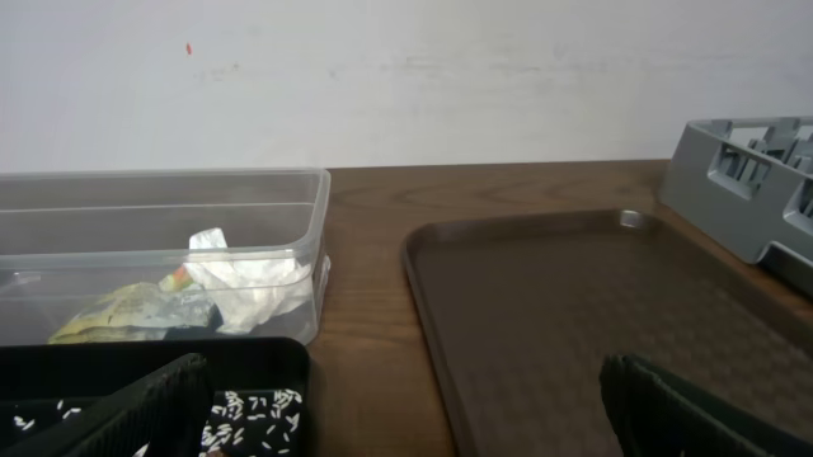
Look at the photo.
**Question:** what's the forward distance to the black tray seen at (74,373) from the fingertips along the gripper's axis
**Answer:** about 12.8 centimetres

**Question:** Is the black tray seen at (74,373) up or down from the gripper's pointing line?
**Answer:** down

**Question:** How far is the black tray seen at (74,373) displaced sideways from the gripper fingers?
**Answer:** left: 22.1 centimetres

